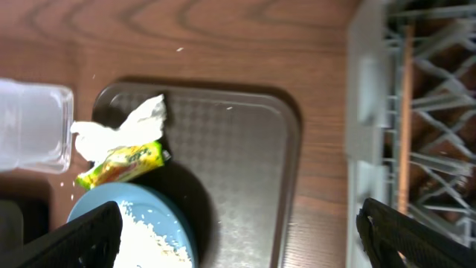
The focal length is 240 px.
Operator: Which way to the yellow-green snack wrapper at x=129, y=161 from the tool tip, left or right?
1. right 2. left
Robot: 2
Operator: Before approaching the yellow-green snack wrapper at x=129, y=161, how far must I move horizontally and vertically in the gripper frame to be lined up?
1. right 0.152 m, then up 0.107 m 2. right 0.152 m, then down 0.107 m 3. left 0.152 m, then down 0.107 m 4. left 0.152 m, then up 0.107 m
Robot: 3
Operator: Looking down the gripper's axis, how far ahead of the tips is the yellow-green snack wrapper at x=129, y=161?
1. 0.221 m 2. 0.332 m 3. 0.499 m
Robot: 1
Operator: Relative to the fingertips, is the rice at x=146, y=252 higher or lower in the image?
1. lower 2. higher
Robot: 1
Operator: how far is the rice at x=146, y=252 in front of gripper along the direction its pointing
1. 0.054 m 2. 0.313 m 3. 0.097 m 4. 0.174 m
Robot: 4
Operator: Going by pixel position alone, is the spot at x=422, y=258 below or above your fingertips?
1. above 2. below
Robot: 2
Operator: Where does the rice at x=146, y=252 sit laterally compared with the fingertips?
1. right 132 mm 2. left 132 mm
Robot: 2
